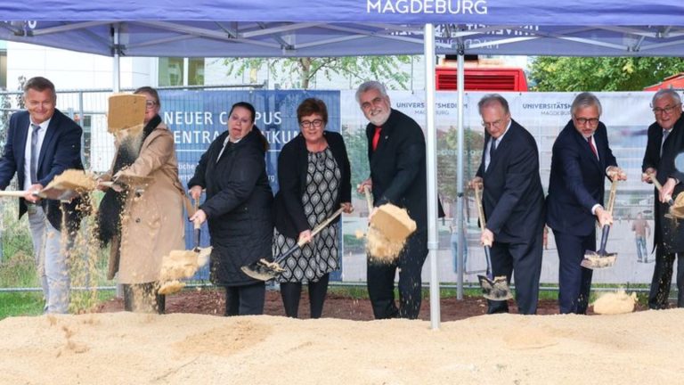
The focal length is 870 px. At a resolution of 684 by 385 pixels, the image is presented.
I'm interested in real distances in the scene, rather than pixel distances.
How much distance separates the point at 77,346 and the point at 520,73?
678 centimetres

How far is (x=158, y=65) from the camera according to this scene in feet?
71.2

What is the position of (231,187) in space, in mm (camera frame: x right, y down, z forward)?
(-686, -30, 5387)

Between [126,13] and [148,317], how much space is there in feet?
5.65

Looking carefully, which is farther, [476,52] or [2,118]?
[2,118]

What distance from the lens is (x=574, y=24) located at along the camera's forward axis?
431cm

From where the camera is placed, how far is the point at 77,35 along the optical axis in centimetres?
682

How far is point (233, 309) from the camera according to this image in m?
5.76

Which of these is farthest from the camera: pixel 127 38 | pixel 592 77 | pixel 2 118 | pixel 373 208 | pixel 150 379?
pixel 592 77

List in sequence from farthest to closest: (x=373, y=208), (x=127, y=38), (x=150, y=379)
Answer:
(x=127, y=38), (x=373, y=208), (x=150, y=379)

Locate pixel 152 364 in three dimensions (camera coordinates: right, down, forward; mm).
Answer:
(-875, 797, 4023)

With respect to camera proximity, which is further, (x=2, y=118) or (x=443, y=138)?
(x=2, y=118)

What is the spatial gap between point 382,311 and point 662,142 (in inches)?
92.3

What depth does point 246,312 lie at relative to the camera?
559 centimetres

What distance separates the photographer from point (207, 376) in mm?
3828

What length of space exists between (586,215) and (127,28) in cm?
395

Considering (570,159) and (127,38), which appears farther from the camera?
(127,38)

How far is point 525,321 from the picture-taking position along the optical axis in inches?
186

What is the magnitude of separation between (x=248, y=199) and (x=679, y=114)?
10.1 feet

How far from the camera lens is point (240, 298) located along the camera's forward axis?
5.65 meters

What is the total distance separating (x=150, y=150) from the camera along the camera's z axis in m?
5.27

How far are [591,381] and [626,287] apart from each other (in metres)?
4.50

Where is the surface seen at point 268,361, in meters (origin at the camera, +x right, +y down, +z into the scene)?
(-0.34, 0.78, 4.01)
